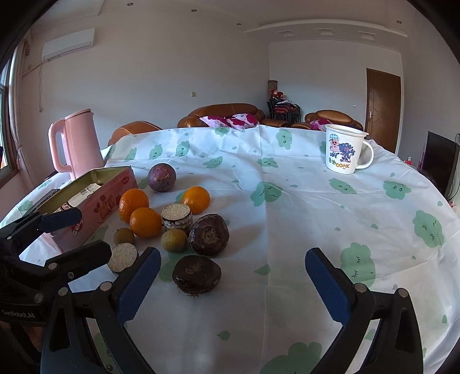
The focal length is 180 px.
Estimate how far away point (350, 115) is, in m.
3.047
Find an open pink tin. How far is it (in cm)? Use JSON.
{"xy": [97, 201], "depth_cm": 20.8}
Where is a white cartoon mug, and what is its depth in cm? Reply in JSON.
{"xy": [345, 151], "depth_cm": 30.3}
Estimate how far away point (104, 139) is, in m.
1.866
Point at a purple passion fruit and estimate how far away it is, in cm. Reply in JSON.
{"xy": [161, 177], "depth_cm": 26.7}
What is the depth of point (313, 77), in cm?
319.7
